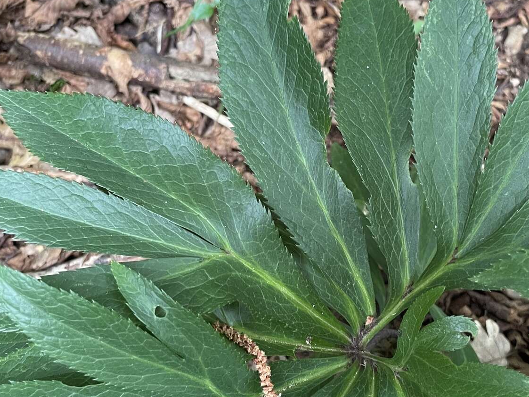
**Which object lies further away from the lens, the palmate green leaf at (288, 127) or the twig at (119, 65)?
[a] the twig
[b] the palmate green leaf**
[a] the twig

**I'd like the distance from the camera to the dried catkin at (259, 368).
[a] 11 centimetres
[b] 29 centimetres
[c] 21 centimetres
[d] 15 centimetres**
[b] 29 centimetres

